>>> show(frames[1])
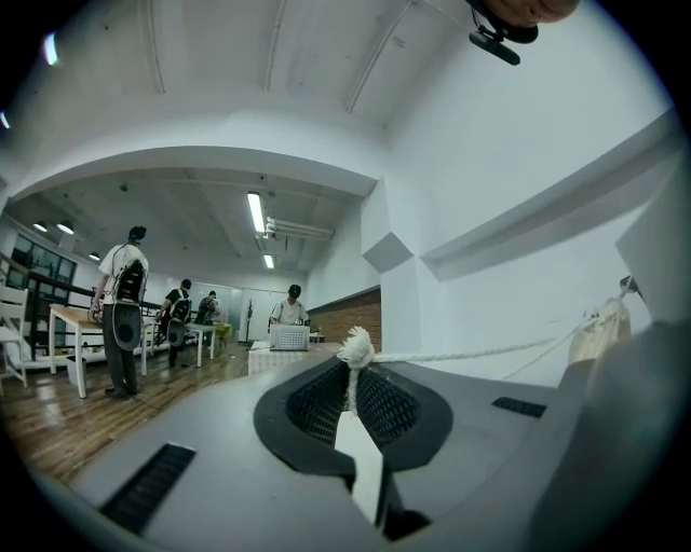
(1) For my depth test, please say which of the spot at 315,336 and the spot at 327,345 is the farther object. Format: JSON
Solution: {"result": "spot at 315,336"}
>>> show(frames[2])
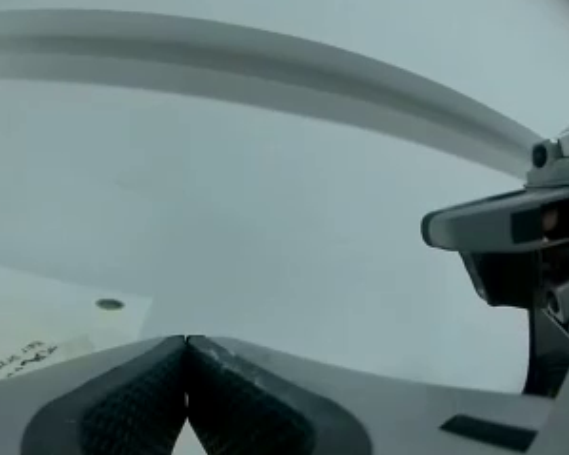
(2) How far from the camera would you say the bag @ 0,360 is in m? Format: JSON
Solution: {"result_m": 0.25}
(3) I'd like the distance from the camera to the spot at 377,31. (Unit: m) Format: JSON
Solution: {"result_m": 0.79}
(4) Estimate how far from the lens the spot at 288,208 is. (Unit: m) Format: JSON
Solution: {"result_m": 0.90}
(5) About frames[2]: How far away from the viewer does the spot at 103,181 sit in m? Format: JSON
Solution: {"result_m": 0.69}
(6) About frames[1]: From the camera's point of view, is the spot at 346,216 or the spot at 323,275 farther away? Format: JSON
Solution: {"result": "spot at 323,275"}
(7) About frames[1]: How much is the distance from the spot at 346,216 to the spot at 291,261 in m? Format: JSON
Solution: {"result_m": 3.77}
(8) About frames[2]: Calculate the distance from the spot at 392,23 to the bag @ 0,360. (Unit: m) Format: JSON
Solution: {"result_m": 1.24}
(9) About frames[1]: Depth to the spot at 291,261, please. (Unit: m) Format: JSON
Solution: {"result_m": 5.94}
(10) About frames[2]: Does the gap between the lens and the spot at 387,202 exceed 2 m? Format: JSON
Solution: {"result": false}
